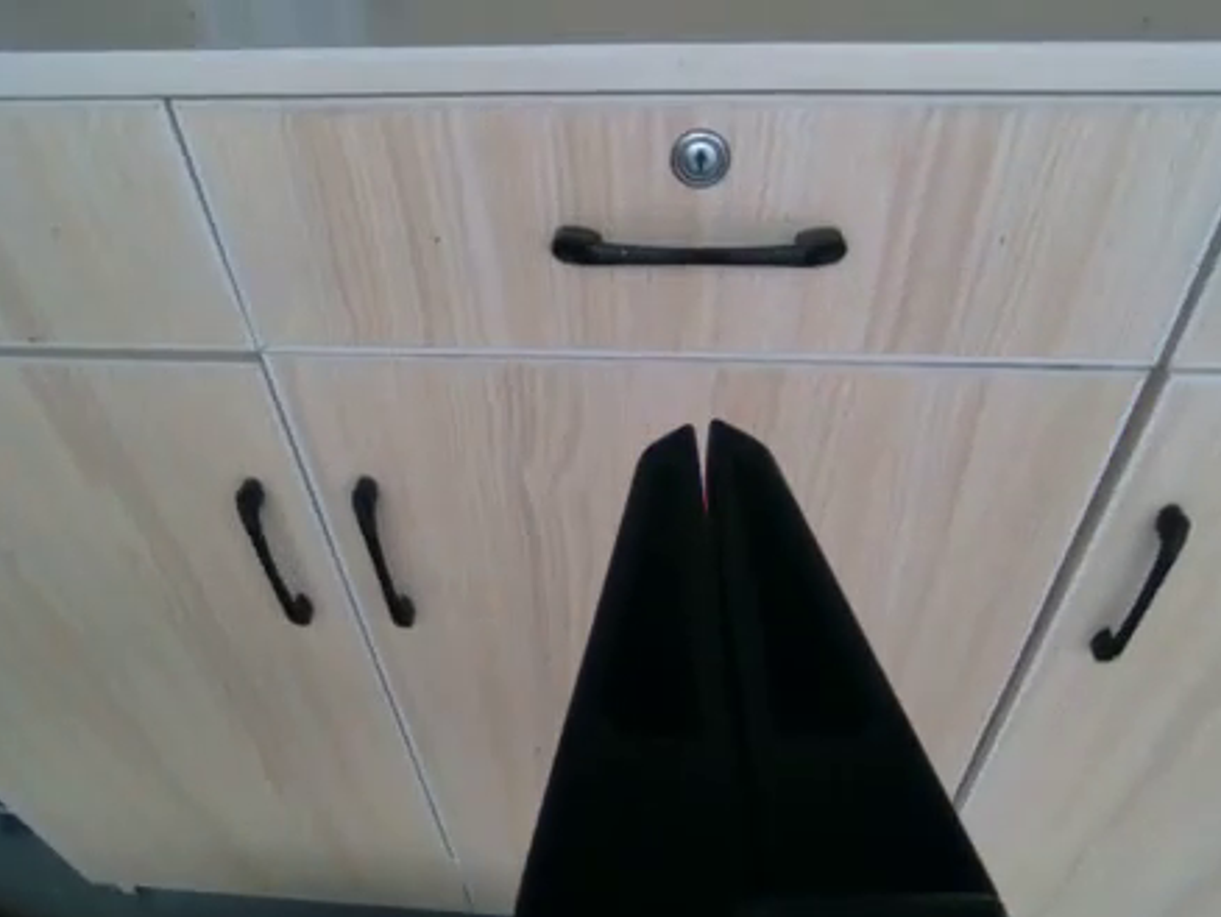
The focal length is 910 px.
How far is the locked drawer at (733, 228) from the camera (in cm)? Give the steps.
Physical span: about 35.2 cm
Edges: (221, 228), (1211, 228)
Apparent span = 1211 - 221 = 990 px
Depth = focal length * physical span / apparent span = 910 * 35.2 / 990 = 32.4 cm
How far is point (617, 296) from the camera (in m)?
0.34
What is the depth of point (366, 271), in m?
0.33
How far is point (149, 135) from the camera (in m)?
0.29
